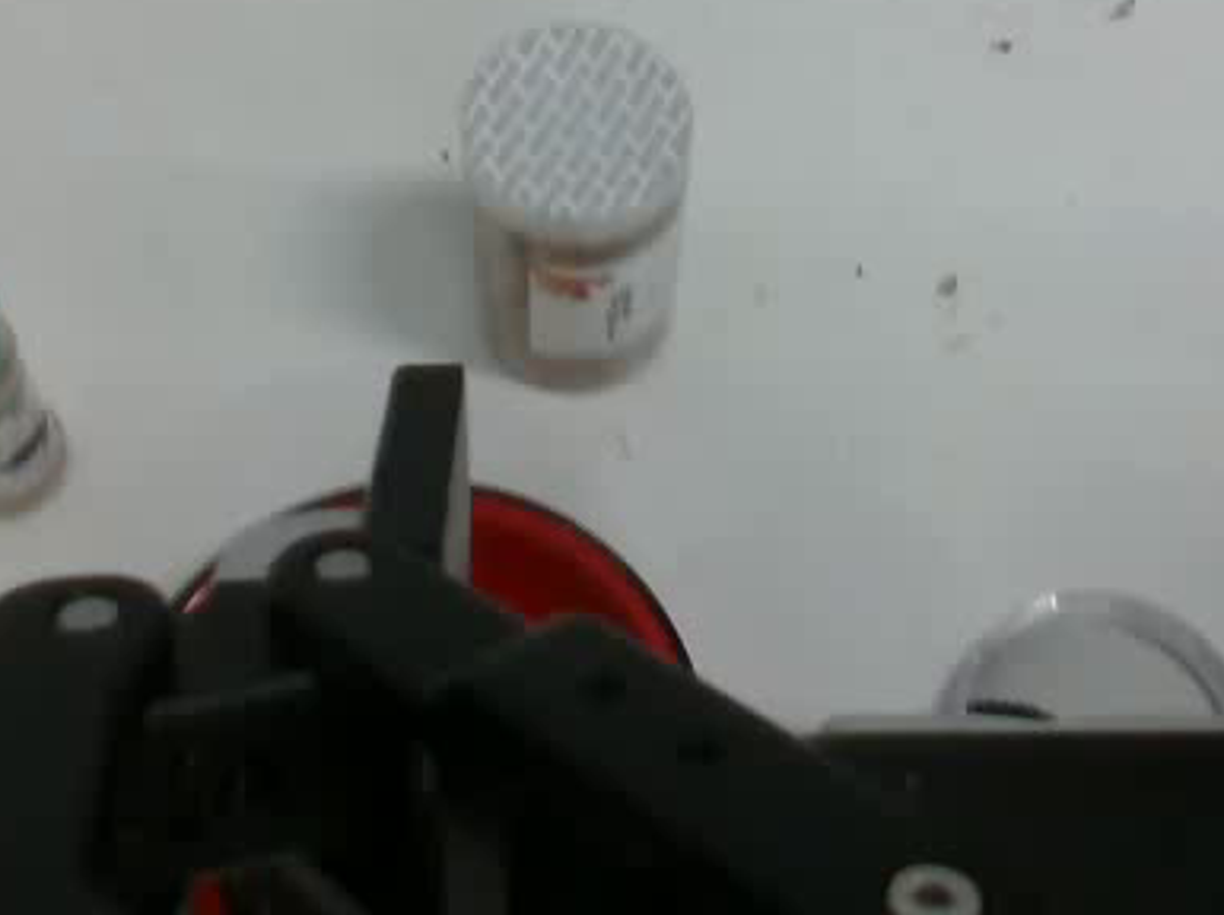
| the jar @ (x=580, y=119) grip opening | 57mm |
